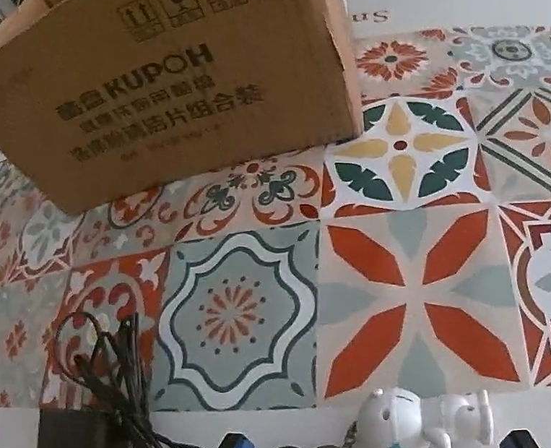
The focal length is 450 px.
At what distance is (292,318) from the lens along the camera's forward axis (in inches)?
8.20

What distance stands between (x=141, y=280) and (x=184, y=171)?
3.05 inches

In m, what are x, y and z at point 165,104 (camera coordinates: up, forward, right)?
(0.070, 0.245, -0.065)

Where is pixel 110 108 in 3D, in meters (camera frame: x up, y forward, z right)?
(0.071, 0.247, -0.099)

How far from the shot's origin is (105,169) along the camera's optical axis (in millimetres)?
292

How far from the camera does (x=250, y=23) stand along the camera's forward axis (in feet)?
0.67

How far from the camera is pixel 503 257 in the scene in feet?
0.62

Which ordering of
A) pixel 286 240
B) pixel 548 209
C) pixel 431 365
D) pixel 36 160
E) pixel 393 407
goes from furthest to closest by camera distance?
pixel 36 160 > pixel 286 240 > pixel 548 209 > pixel 431 365 > pixel 393 407

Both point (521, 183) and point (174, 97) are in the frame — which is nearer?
point (521, 183)

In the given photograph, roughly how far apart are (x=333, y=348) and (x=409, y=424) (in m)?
0.06

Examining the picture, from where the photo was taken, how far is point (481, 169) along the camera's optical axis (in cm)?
22.3

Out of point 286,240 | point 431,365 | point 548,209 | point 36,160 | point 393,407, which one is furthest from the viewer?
point 36,160

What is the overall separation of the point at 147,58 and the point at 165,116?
0.140 ft

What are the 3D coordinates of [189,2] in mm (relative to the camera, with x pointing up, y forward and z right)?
(107, 193, -45)

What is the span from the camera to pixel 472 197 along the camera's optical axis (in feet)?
0.70

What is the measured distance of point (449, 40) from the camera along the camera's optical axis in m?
0.31

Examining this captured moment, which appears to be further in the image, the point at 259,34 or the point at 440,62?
the point at 440,62

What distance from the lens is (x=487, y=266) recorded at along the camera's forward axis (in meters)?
0.19

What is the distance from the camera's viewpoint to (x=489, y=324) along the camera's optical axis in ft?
0.56

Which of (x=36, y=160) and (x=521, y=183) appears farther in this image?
(x=36, y=160)

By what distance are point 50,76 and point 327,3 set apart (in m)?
0.16

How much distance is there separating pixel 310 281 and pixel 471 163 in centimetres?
11.0

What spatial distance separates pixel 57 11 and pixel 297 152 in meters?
0.17
